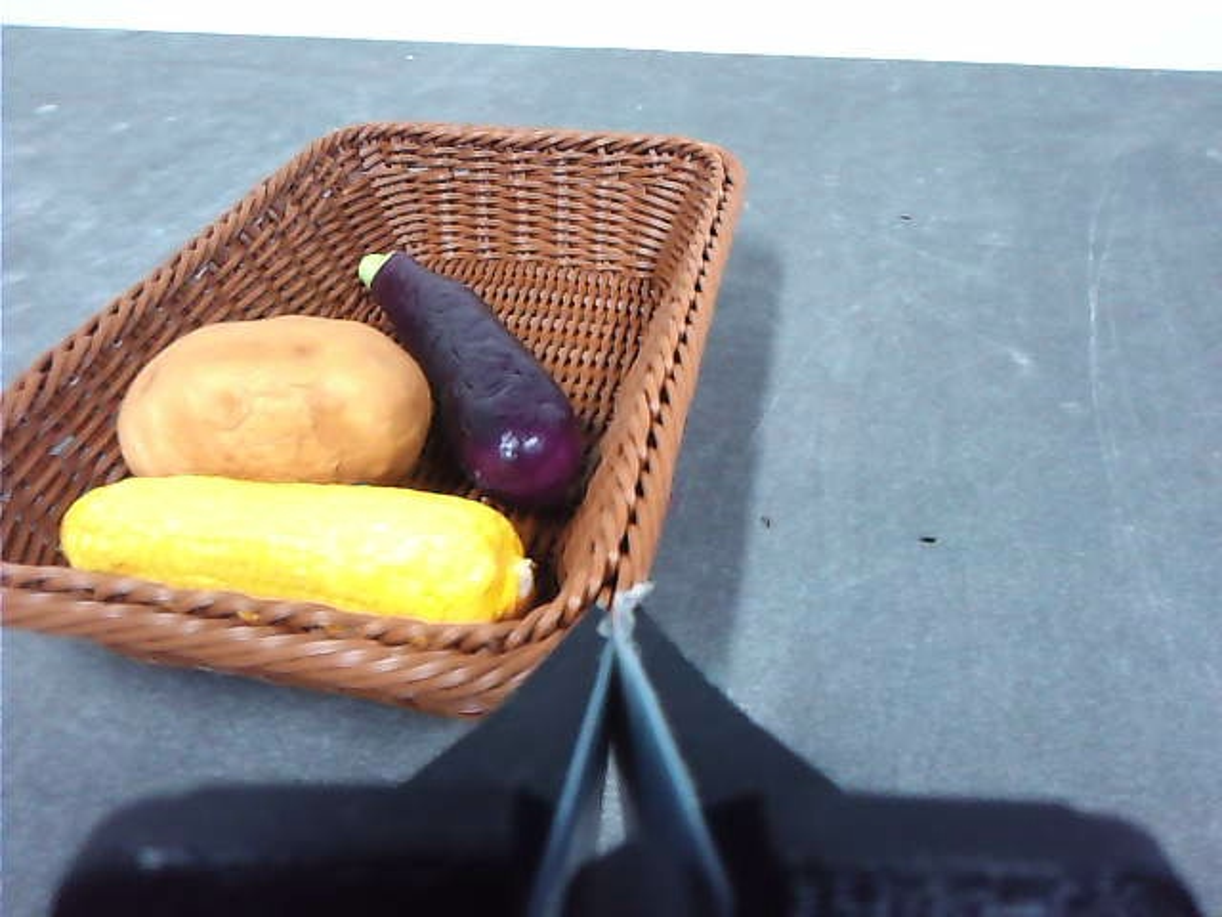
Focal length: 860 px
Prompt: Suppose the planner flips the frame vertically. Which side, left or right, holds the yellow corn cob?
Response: left

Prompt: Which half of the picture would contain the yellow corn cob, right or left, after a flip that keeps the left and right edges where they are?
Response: left

